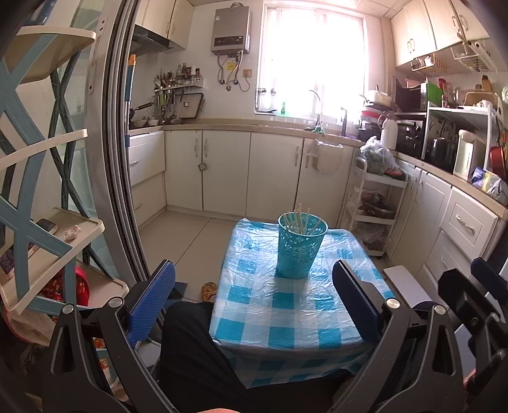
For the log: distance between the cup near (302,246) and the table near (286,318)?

7.0 in

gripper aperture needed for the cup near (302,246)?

4.4 in

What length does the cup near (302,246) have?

7.5 in

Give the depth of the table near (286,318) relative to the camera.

15.5 in

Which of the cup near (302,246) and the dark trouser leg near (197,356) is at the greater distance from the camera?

the cup

